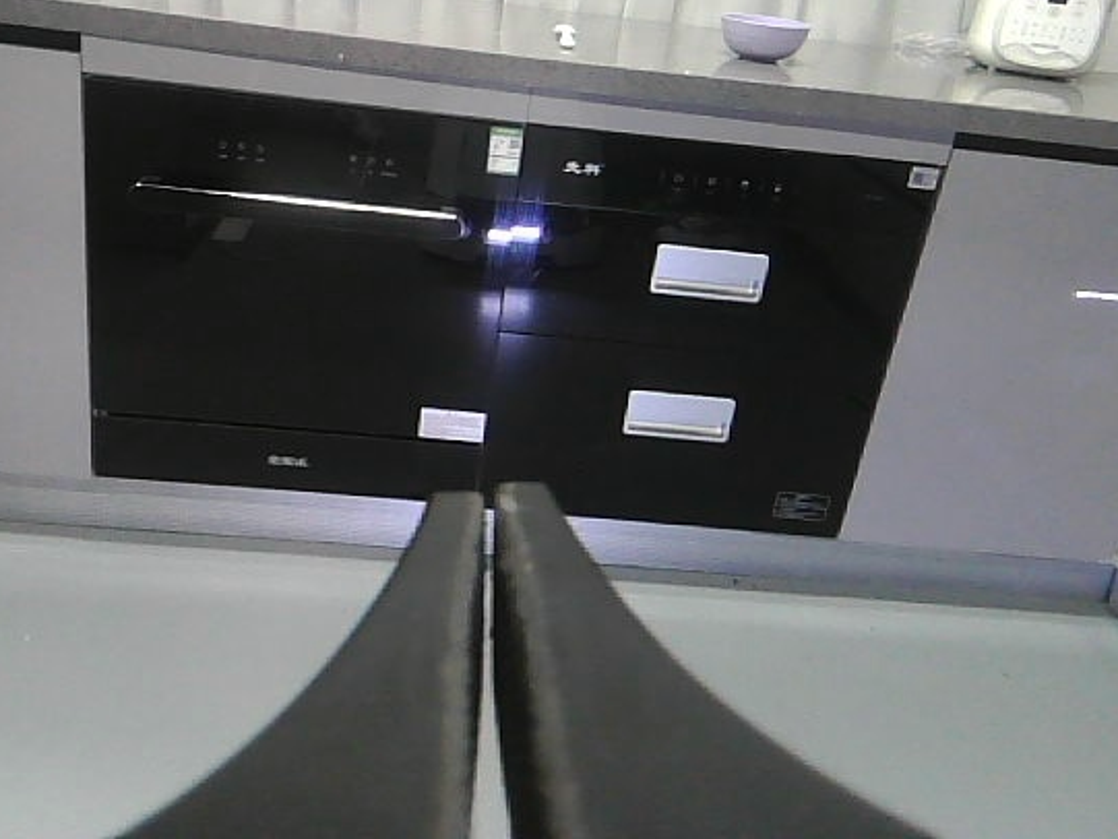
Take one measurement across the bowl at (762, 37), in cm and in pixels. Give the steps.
True span ≈ 11.0 cm
Edge pixels: (724, 35), (803, 41)
Apparent span = √((803 − 724)² + (41 − 35)²) = 79 px
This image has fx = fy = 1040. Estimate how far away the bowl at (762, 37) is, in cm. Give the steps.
Distance = focal length × true span / apparent span = 1040 × 11.0 / 79 = 144.8 cm
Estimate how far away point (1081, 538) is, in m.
1.677
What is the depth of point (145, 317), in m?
1.481
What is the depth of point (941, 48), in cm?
195.9
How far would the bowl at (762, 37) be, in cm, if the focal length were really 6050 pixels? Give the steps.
Distance = focal length × true span / apparent span = 6050 × 11.0 / 79 = 842.4 cm
